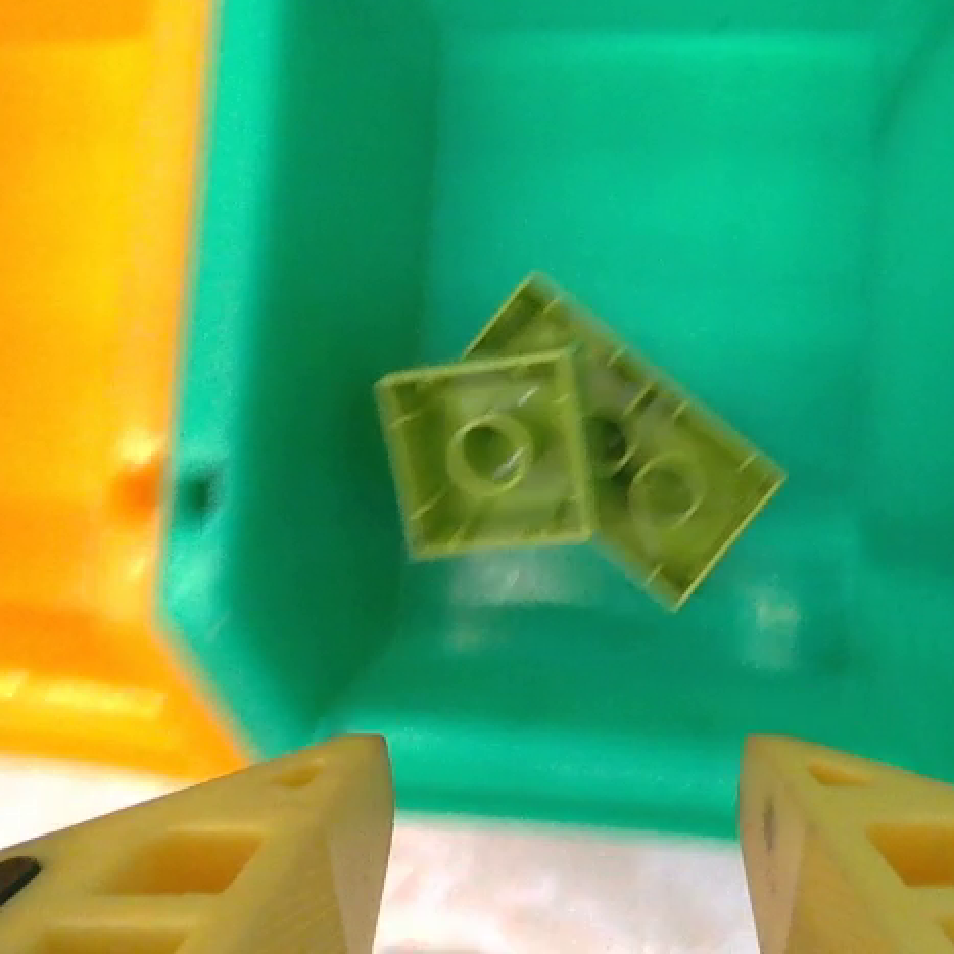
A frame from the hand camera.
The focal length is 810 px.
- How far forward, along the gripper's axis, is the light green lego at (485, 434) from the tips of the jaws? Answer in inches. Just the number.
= 2.7
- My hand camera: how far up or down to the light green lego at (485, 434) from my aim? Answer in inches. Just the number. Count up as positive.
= +0.5
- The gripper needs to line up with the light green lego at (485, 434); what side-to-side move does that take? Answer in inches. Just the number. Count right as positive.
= -0.6
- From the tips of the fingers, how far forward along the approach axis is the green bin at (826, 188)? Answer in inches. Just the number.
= 4.6
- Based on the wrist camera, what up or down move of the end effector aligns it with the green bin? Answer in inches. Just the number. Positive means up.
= +2.1
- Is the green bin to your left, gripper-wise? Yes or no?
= No.
